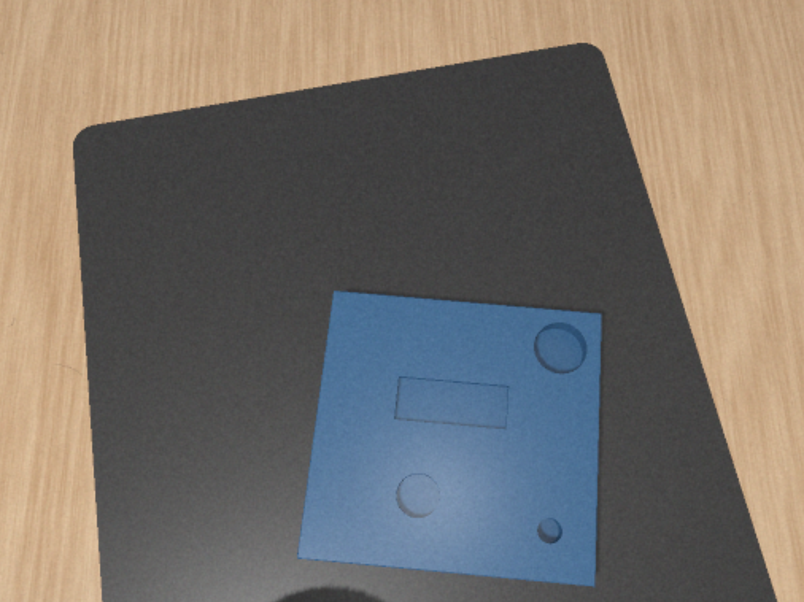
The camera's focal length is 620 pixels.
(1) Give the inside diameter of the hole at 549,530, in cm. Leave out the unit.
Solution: 1
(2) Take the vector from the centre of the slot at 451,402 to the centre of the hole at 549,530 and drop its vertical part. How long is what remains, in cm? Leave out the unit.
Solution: 7
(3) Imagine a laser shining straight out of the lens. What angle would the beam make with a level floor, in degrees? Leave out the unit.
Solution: 70
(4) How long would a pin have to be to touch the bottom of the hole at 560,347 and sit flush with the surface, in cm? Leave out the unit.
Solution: 1
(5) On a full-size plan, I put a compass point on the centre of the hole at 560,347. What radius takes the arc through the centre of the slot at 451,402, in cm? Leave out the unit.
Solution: 6
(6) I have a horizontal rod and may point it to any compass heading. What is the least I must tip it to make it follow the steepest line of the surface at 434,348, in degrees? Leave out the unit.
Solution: 0
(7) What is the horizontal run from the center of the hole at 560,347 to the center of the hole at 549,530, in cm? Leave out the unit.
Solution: 8
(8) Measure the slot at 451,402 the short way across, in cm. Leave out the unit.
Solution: 2
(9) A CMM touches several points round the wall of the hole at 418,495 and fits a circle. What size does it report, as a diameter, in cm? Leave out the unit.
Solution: 2
